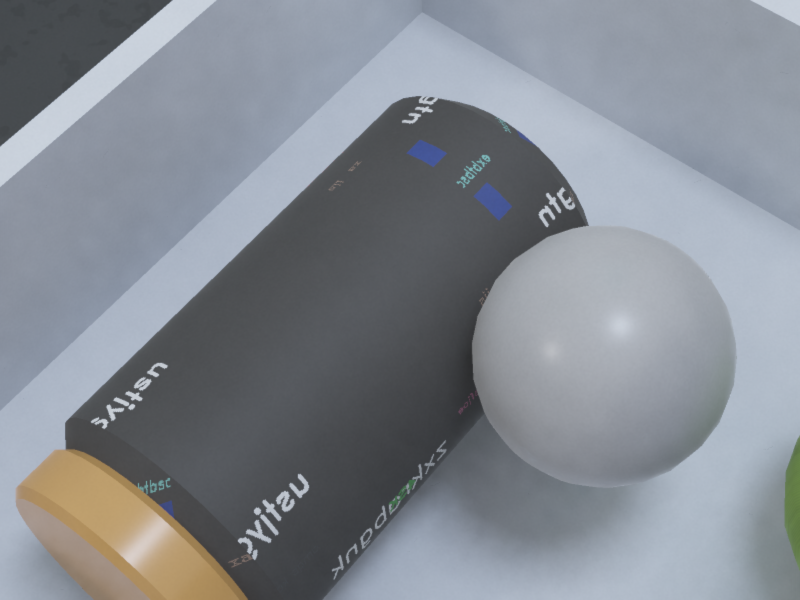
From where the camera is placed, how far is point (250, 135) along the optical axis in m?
0.42

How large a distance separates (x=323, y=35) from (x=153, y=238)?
76 mm

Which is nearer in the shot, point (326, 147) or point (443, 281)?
point (443, 281)

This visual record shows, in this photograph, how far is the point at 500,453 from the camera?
378 millimetres

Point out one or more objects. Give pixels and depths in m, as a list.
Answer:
- ball (604, 356): 0.292 m

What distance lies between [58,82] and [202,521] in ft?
0.65

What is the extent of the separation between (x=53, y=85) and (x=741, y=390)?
8.87 inches

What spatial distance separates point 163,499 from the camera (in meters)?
0.30

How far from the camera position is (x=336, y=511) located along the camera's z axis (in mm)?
315

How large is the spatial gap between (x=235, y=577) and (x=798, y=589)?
14.0cm

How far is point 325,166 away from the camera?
0.43 meters

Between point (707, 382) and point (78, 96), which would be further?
point (78, 96)

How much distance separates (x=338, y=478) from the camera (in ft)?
1.03

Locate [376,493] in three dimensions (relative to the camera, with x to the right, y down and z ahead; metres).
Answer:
(-0.005, 0.042, 0.323)

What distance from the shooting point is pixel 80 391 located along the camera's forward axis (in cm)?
39.1

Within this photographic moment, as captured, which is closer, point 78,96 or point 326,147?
point 78,96

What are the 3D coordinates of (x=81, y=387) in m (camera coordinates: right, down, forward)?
(-0.085, 0.023, 0.391)

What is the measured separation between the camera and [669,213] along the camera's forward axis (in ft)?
1.36
